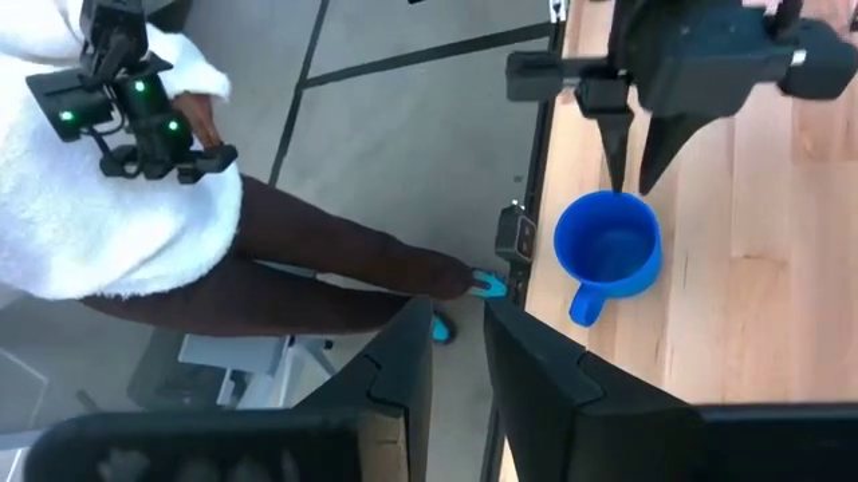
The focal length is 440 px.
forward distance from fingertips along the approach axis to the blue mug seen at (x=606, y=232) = 0.310 m
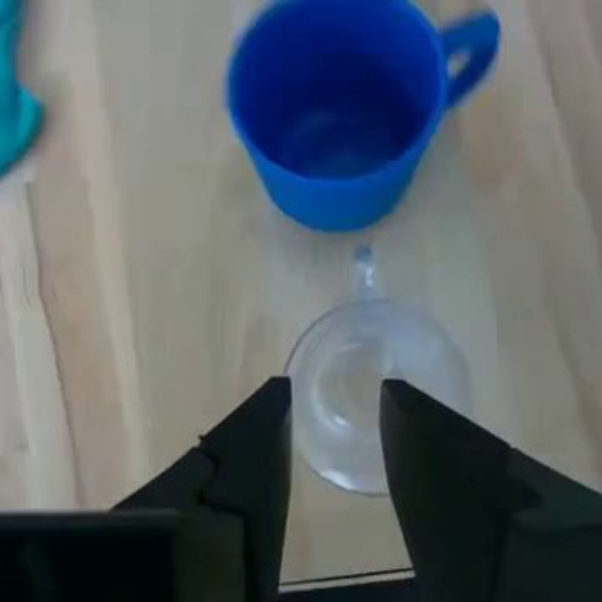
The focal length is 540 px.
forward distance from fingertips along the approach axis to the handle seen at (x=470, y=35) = 0.159 m
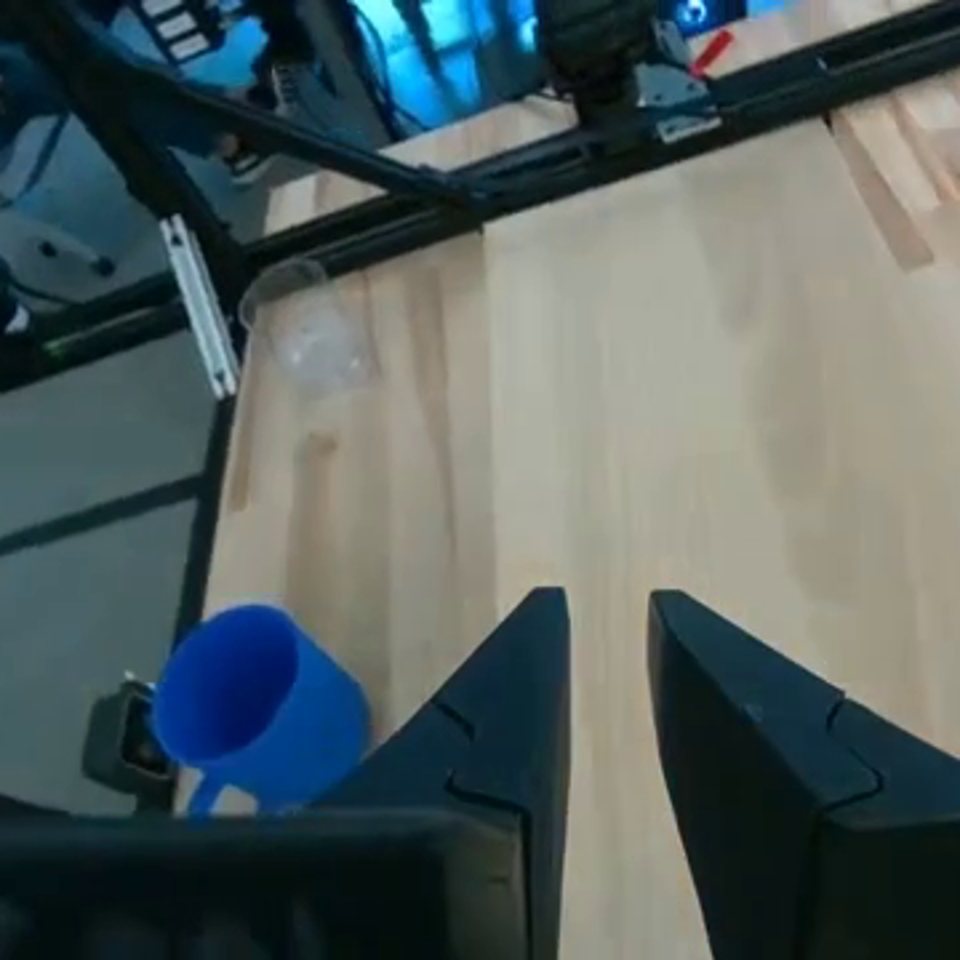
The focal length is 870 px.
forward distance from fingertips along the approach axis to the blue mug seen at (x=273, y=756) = 0.259 m
